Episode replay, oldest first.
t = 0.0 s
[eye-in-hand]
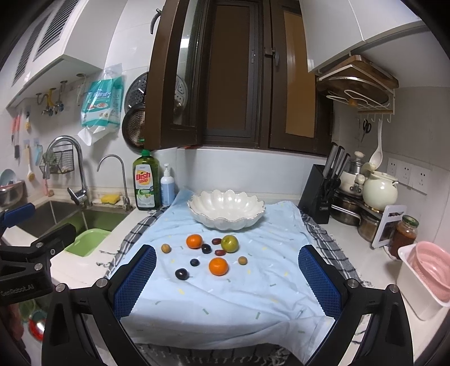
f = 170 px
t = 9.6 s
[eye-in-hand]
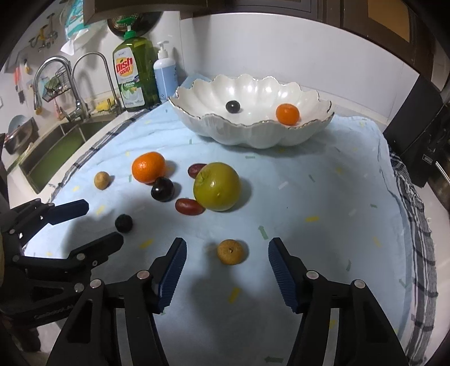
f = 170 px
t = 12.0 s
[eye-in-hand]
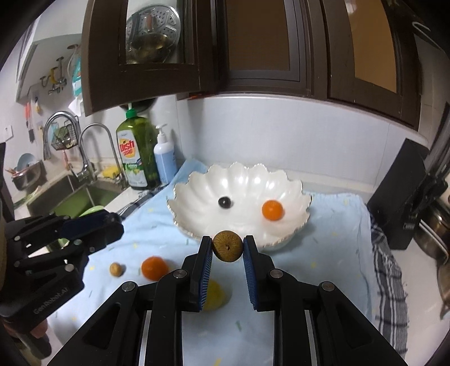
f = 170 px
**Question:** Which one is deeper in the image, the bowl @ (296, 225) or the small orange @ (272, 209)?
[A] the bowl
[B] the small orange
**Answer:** [B] the small orange

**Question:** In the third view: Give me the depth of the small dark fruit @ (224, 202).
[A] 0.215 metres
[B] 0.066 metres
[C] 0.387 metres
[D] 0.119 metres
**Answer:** [C] 0.387 metres

